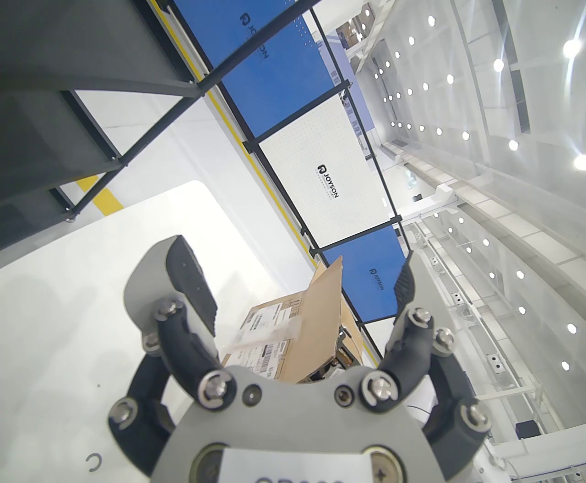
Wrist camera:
**Is the box located at 293,329 nearer the camera than pixel 361,207 is?
1: Yes
2: No**
1: Yes

**Is the separation between pixel 195,168 and the camera under 2 meters?
1: Yes
2: No**
1: Yes

**what is distance between the box located at 293,329 and pixel 505,428
1: 16.12 meters
2: 76.83 meters
3: 35.20 meters
4: 7.39 meters**
4: 7.39 meters

